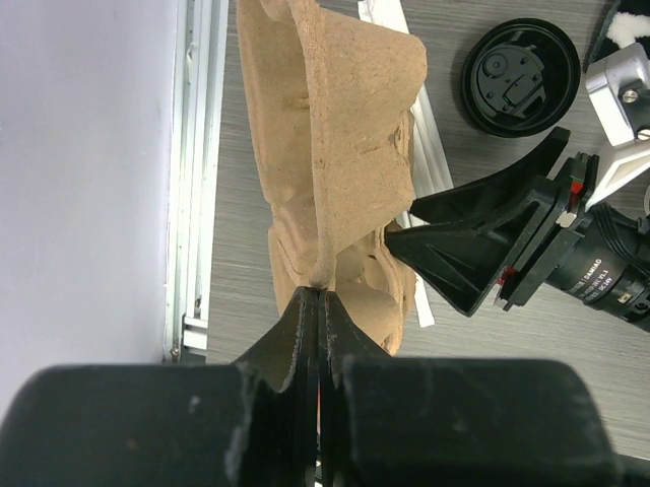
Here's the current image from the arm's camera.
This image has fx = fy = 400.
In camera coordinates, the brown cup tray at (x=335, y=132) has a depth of 12.2 centimetres.
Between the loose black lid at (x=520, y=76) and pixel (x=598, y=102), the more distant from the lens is the loose black lid at (x=520, y=76).
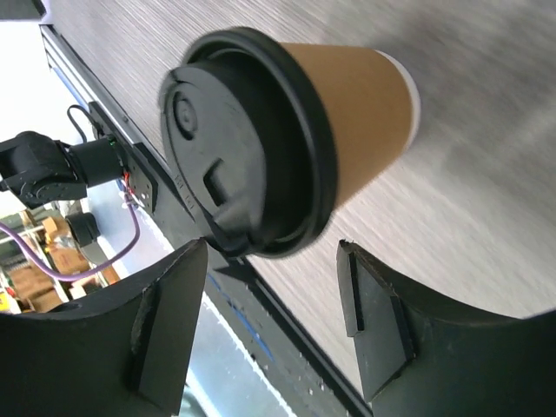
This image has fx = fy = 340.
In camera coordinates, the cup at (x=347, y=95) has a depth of 12.1 centimetres.
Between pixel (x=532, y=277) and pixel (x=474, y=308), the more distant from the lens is pixel (x=532, y=277).
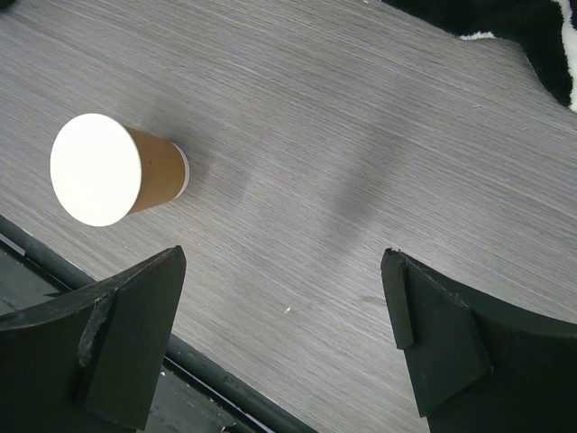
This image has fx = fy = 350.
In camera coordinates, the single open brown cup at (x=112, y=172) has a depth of 27.1 centimetres.
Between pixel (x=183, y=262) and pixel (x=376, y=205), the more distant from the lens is pixel (x=376, y=205).
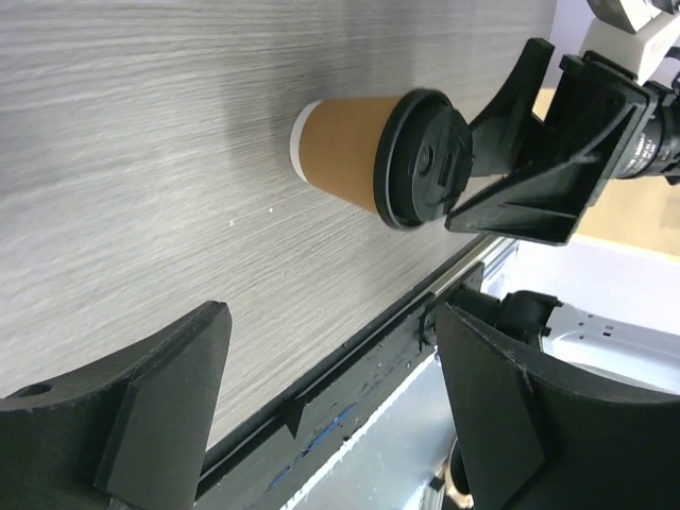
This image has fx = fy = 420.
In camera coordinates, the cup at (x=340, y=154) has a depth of 25.9 centimetres.
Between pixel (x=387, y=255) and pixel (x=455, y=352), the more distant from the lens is pixel (x=387, y=255).
